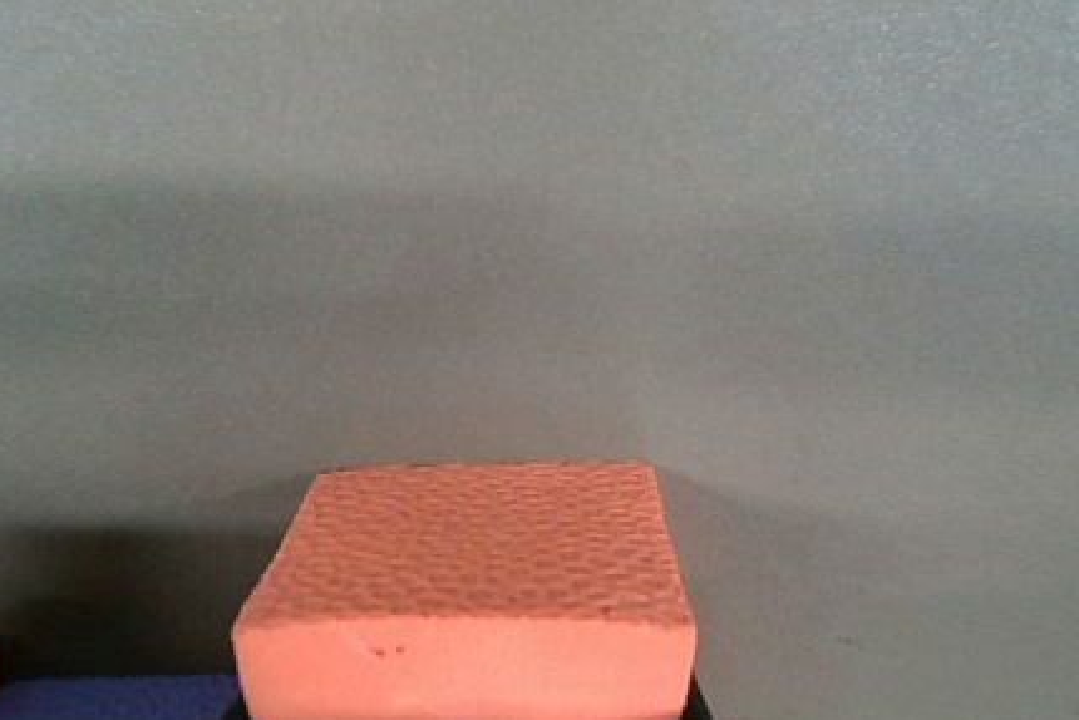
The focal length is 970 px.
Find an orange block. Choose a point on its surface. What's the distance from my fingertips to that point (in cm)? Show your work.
Where the fingertips would meet: at (478, 670), depth ≈ 16.4 cm
Orange block: at (467, 633), depth ≈ 12.2 cm
Ahead = object depth − fingertip depth = 12.2 − 16.4 = -4.2 cm
Right of the fingertips ≈ 0.1 cm
Down from the fingertips ≈ -2.0 cm
Distance = √(ahead² + right² + down²) = √((-4.2)² + 0.1² + (-2.0)²) = 4.7 cm
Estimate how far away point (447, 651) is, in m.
0.12
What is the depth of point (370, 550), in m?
0.14
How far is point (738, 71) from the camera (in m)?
0.16
